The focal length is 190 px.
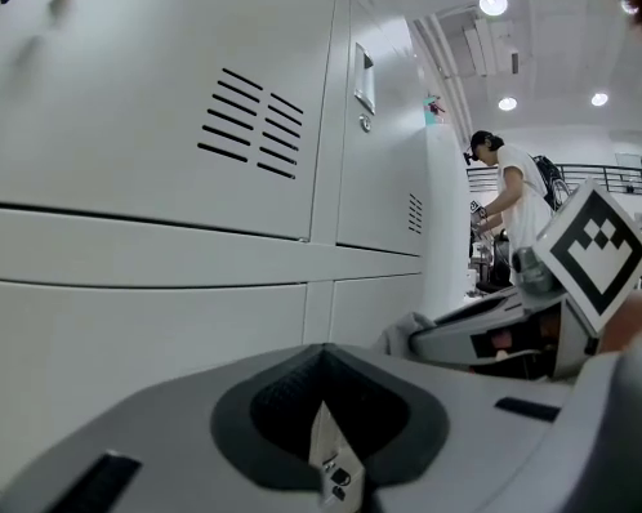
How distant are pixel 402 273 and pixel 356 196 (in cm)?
15.6

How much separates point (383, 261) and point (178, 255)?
20.6 centimetres

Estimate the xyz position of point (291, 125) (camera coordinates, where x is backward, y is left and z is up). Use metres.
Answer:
(-0.120, 0.020, 0.092)

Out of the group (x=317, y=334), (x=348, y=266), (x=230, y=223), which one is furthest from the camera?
(x=348, y=266)

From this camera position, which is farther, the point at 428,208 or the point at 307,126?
the point at 428,208

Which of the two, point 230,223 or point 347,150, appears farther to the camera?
point 347,150

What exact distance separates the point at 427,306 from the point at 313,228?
0.367 meters

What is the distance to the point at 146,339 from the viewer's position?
6.9 cm

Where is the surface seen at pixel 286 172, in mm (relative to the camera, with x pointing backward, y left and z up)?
(-122, 23, 56)

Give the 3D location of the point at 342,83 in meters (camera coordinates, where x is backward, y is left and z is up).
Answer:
(-0.155, -0.021, 0.174)

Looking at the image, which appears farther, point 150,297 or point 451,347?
point 451,347

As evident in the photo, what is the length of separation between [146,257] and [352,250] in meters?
0.155

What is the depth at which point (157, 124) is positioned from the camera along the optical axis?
0.064 m

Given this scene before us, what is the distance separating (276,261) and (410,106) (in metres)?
0.398

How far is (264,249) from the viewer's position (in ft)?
0.377

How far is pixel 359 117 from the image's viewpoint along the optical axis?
17.8 cm

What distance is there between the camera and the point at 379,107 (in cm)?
20.9

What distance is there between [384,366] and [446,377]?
2.7 centimetres

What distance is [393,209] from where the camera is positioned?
0.800ft

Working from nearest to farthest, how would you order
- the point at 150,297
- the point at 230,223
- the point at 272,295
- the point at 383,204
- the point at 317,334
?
the point at 150,297, the point at 230,223, the point at 272,295, the point at 317,334, the point at 383,204

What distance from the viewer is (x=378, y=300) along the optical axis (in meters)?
0.226

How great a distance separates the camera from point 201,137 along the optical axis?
81mm

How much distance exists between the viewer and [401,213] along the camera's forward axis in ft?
0.862
